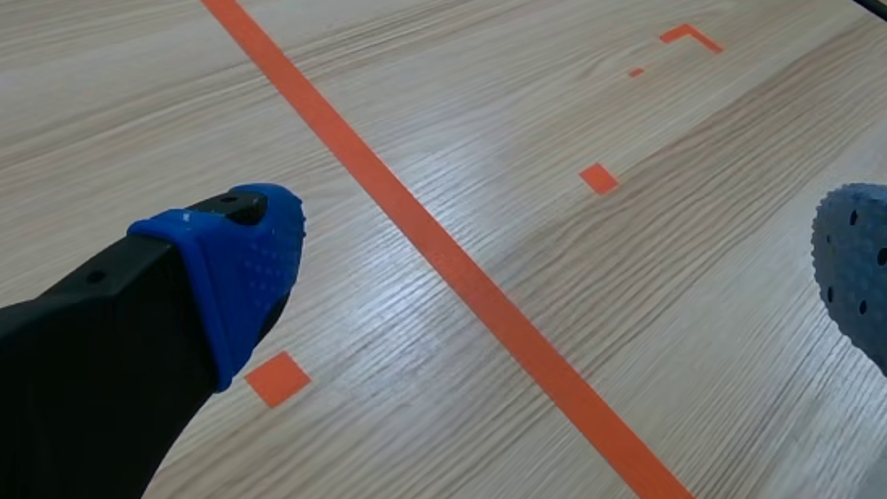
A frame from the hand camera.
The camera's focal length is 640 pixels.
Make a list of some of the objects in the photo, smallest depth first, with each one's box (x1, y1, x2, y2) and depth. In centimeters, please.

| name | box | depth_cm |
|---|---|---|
| orange tape square | [246, 352, 311, 408] | 27.2 |
| orange tape square | [581, 164, 619, 194] | 39.5 |

